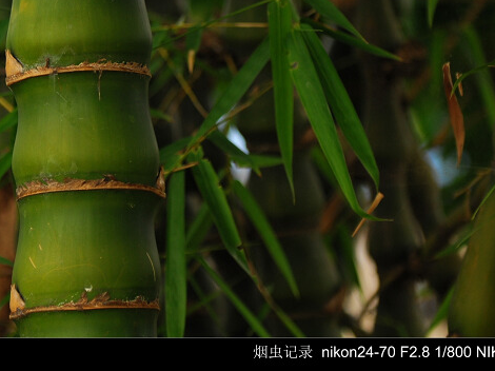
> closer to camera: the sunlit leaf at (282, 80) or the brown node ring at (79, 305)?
the brown node ring
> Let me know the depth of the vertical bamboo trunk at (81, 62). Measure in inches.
about 29.6 inches
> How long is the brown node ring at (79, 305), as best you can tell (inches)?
about 3.0 inches
